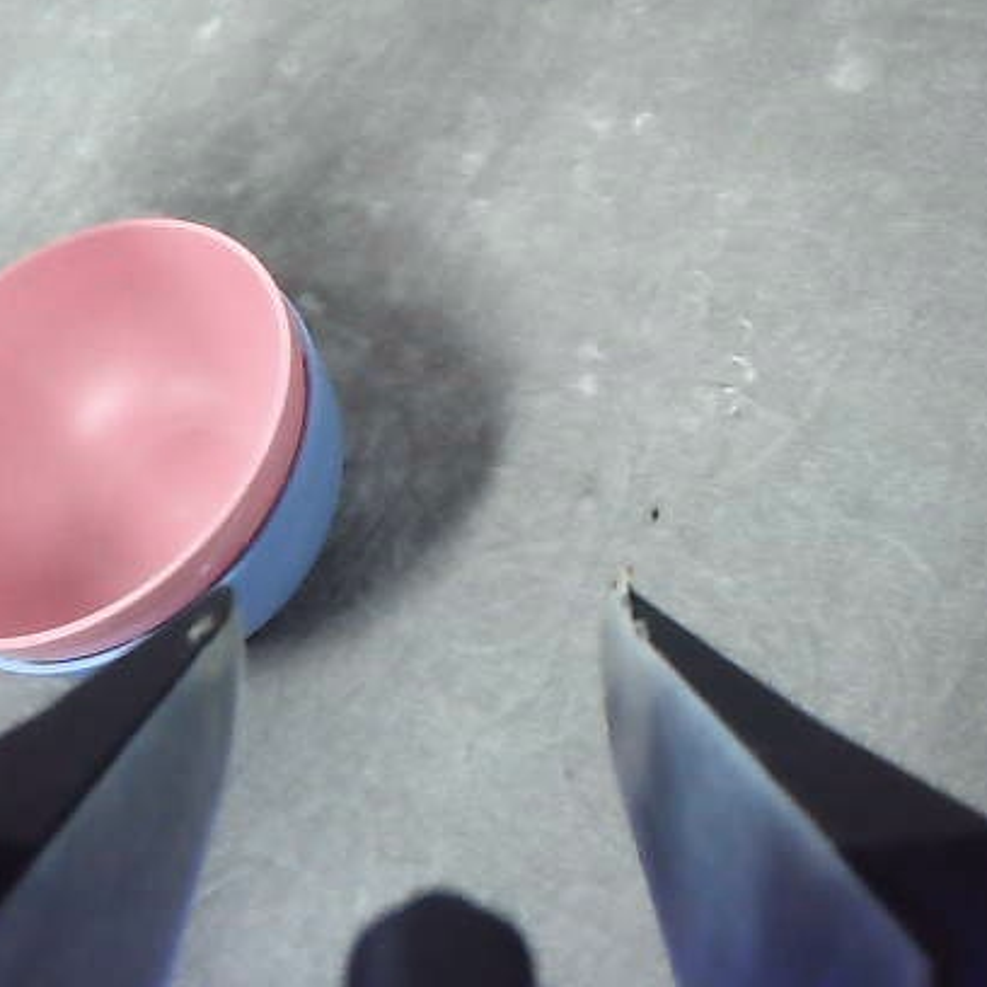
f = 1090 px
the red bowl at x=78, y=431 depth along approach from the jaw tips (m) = 0.27
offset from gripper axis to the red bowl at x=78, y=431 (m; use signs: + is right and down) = -0.13, 0.09
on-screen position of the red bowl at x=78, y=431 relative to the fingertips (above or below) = above
